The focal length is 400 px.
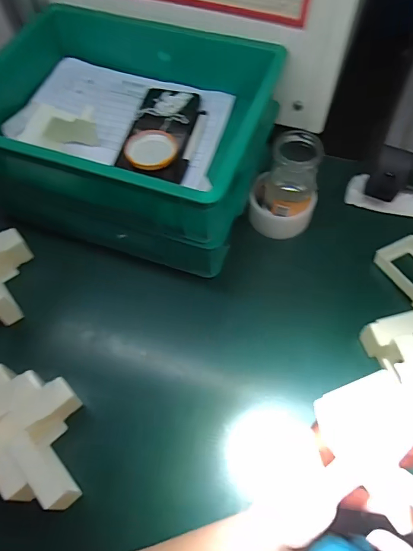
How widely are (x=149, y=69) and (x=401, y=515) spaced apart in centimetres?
59.3

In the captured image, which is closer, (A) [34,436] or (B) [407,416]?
(B) [407,416]

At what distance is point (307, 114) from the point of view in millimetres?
549

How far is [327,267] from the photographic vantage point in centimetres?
58.6

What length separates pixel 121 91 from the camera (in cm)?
55.4

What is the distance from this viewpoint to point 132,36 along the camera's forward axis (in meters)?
0.55

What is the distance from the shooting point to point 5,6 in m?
0.51

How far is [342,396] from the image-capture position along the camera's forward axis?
29.5cm

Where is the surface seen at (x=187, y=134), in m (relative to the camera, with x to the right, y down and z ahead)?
(-0.024, -0.177, 0.496)

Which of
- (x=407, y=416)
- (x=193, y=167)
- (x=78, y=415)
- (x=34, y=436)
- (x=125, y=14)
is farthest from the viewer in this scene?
(x=125, y=14)

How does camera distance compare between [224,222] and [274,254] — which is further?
[274,254]

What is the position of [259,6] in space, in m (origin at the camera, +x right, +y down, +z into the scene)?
(0.062, -0.312, 0.459)

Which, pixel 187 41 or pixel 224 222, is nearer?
pixel 224 222

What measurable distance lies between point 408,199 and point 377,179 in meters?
0.06

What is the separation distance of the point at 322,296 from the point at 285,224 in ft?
0.46

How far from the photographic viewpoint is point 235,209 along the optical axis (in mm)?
469

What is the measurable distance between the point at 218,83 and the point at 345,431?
466 mm

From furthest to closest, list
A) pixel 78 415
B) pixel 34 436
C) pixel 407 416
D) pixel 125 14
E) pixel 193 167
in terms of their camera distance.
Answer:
pixel 125 14
pixel 193 167
pixel 78 415
pixel 34 436
pixel 407 416

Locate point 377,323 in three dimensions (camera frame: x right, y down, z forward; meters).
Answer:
(0.182, 0.052, 0.422)

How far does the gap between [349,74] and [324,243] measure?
382 mm

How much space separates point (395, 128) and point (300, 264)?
21.5cm

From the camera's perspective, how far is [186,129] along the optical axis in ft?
1.64

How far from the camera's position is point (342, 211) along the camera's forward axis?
57.6 cm
